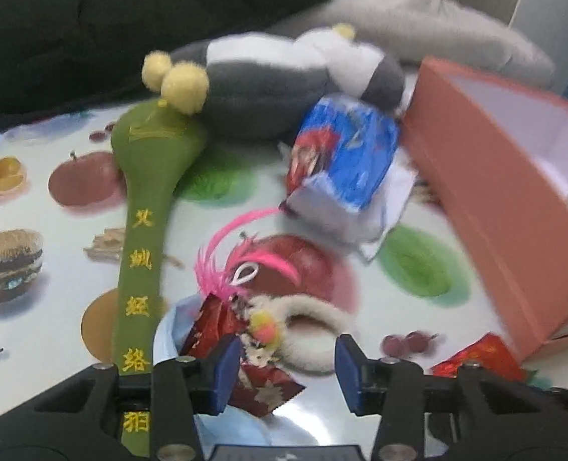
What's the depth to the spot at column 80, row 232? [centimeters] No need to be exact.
approx. 30 centimeters
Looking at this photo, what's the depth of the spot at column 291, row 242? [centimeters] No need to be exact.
approx. 32 centimeters
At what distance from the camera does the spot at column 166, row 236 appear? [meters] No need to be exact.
approx. 0.31 meters
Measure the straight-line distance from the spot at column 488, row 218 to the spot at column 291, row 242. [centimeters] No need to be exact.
approx. 18 centimeters
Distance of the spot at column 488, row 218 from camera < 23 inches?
yes
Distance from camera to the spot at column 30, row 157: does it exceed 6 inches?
yes
